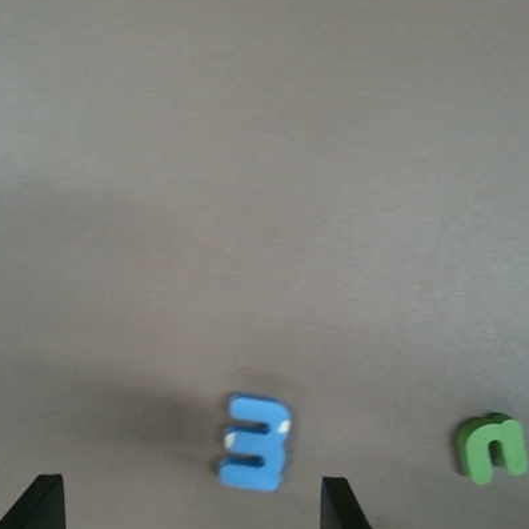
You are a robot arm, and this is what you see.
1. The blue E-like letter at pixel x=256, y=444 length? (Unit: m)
about 0.038 m
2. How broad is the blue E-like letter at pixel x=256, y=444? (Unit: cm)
about 2.4 cm
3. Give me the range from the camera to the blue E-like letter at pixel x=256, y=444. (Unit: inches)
about 7.9 in
